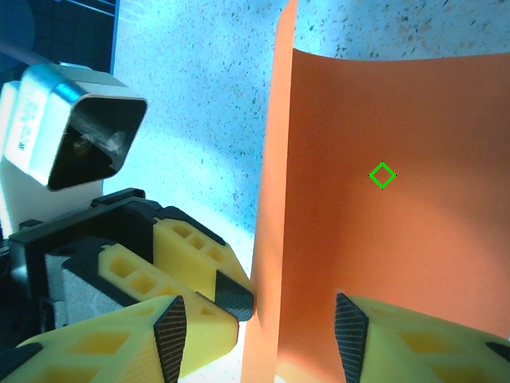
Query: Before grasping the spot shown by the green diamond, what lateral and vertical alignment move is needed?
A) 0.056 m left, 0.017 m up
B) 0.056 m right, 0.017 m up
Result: B) 0.056 m right, 0.017 m up
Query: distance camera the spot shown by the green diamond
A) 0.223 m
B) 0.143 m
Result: B) 0.143 m
